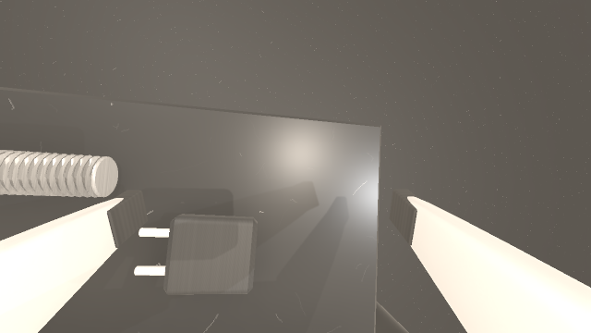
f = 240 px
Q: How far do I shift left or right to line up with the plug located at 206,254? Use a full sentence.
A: Centering the tool tip on the plug located at 206,254 calls for a sideways translation of 3.3 centimeters to the left.
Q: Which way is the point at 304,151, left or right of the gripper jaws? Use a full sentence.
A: From the hand's current position, the point at 304,151 is to the right.
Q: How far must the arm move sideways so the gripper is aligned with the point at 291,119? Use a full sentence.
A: To line the gripper up with the point at 291,119, it needs to move 1.0 centimeters to the right.
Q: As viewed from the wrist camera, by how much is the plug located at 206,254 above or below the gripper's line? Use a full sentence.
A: In the wrist view, the vertical jog that puts the tool tip in line with the plug located at 206,254 is 3.0 centimeters down.
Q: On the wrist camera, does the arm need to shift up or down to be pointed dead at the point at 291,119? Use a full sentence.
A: For pointing at the point at 291,119, the required shift in the wrist image is up.
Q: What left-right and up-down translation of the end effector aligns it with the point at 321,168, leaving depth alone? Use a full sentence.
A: Pointing the fingers straight at the point at 321,168 calls for a shift of 2.8 centimeters to the right and 0.2 centimeters up.
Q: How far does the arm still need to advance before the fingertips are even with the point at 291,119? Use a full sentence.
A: The axial distance from the jaws to the point at 291,119 is 5.3 centimeters.
